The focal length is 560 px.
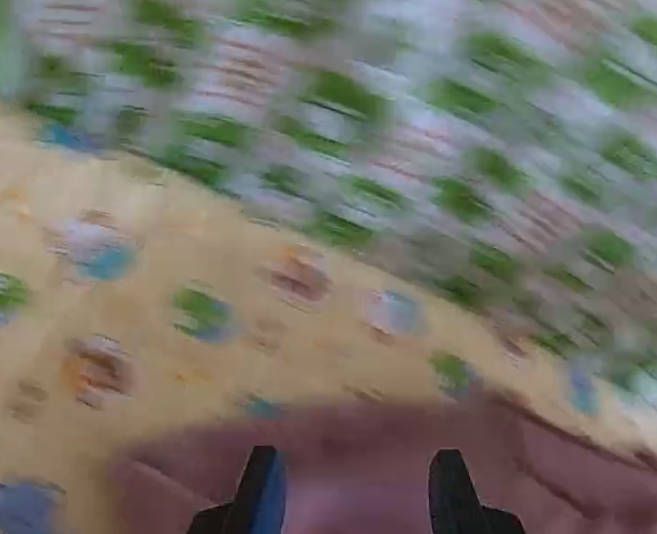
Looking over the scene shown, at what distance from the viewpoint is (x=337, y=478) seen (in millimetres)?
206

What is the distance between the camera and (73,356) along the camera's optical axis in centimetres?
19.7

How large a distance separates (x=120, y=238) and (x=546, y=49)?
18.9 cm

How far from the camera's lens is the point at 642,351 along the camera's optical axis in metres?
0.331

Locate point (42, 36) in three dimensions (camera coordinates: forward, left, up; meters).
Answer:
(0.208, 0.125, 0.103)

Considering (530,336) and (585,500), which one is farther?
(530,336)

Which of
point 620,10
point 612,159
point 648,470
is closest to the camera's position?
point 620,10

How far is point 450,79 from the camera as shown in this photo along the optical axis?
0.215 meters

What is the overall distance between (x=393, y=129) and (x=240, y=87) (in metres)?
0.068

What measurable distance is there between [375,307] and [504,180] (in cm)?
8.8

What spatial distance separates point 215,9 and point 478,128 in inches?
4.74

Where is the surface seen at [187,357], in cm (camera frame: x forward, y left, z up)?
(22.0, 5.7, -3.6)

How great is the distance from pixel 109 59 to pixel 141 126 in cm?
3.8

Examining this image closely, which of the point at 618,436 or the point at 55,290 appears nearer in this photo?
the point at 55,290

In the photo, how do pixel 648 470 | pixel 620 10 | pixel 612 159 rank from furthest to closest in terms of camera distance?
pixel 648 470
pixel 612 159
pixel 620 10

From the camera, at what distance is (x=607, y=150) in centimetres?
23.0

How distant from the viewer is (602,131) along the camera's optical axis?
0.730 feet

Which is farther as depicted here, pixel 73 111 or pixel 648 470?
pixel 648 470

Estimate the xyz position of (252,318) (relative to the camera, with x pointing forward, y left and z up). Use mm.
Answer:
(242, 33, -22)

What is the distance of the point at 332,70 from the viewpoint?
0.218m

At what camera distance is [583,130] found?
22.5 centimetres

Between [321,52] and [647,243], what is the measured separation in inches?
7.62

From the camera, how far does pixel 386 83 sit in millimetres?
220
